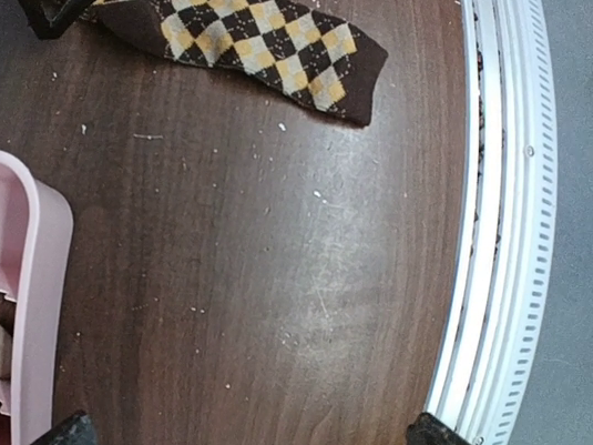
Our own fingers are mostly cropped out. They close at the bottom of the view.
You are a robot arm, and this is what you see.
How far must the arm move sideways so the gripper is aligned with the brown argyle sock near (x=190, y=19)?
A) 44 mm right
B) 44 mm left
B

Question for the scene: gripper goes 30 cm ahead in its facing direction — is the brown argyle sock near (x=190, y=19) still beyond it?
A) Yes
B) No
B

